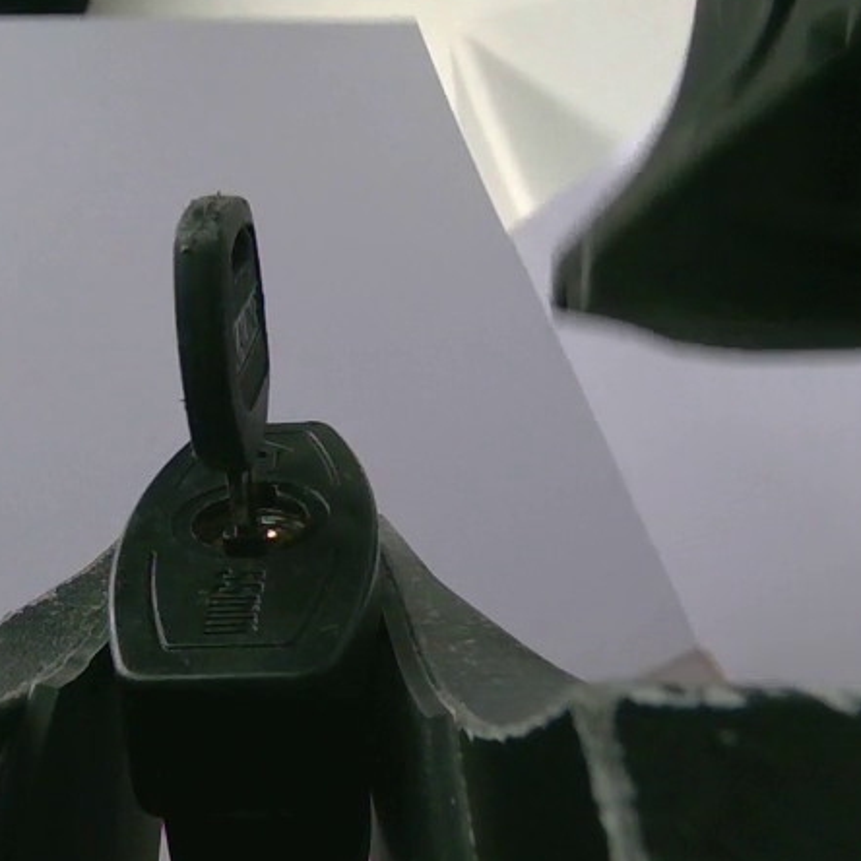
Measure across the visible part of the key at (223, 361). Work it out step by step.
Actual size ≈ 3.9 cm
Endpoints: (212, 197), (236, 537)
Size in pixels = sqrt((236 - 212)^2 + (537 - 197)^2) = 341 px
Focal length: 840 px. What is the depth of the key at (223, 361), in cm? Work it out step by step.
Distance from the camera = focal length * actual size / size in pixels = 840 * 3.9 / 341 = 9.6 cm
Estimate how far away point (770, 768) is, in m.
0.033
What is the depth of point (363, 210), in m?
1.023
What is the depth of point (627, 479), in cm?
106.3
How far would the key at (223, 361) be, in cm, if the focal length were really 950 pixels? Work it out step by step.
Distance from the camera = focal length * actual size / size in pixels = 950 * 3.9 / 341 = 10.9 cm
